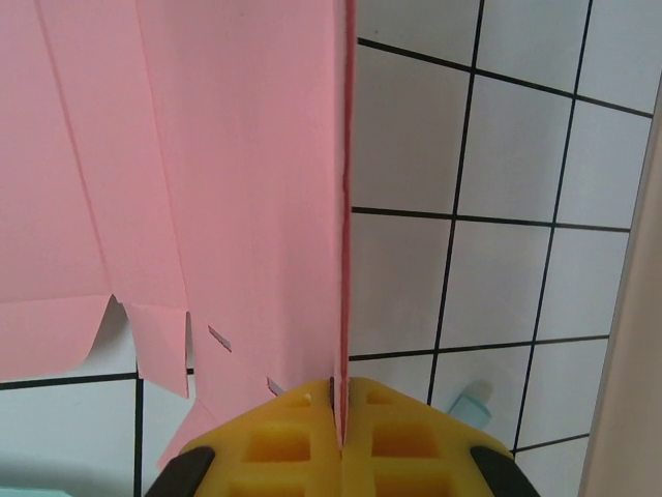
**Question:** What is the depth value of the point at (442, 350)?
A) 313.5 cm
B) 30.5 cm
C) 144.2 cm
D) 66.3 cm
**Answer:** B

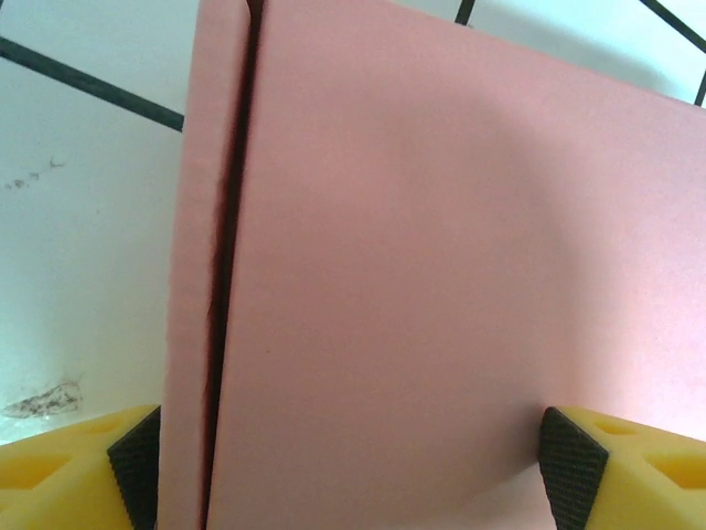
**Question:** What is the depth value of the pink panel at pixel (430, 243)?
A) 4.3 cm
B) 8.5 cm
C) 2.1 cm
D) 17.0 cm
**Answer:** B

